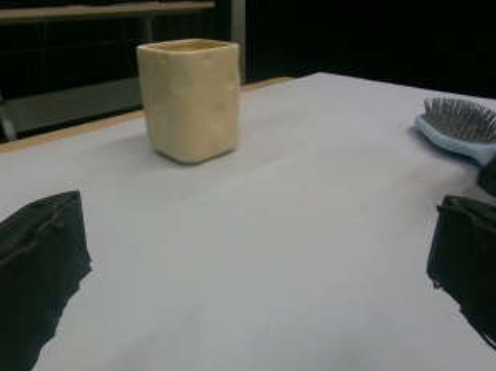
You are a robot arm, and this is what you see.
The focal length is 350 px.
Not the length, the width: how wide is the cream square cup in centimetres? Answer: 10 centimetres
Depth of the cream square cup from the viewer in centimetres? Answer: 33 centimetres
